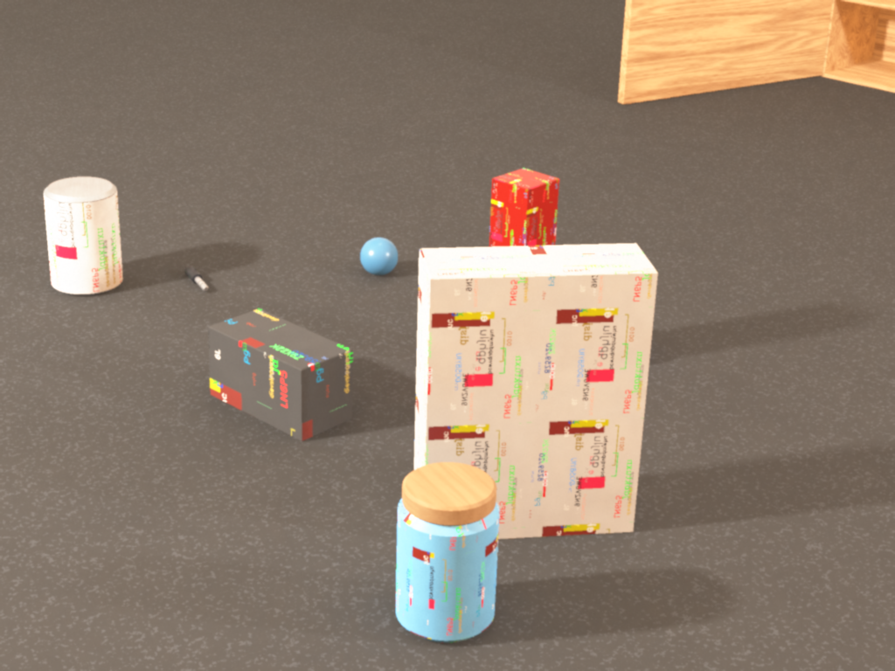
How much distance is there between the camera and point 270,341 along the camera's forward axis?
1.30m

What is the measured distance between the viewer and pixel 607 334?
1.09 meters

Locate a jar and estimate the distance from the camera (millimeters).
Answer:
(447,551), 988 millimeters

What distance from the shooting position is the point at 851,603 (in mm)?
1084

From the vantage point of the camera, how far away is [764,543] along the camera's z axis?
1.16 m

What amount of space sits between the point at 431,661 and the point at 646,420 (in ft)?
1.34

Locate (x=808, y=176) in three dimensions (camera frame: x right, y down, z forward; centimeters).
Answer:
(49.0, -21.6, 200.8)

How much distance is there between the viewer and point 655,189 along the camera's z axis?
1938mm

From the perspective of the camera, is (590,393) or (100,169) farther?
(100,169)

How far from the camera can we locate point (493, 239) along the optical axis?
53.86 inches

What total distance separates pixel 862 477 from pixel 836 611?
0.687 ft

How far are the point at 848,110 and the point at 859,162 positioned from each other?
0.911 ft

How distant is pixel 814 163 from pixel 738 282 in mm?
486

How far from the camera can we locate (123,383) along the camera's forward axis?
1.38 metres

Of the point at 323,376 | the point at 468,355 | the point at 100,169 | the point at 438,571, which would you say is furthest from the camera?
the point at 100,169

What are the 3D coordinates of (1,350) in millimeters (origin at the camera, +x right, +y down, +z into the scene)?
(-431, 15, 1431)

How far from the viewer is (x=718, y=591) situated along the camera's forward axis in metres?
1.09

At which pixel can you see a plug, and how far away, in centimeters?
[196, 277], 159.3 centimeters

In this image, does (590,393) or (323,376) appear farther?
(323,376)
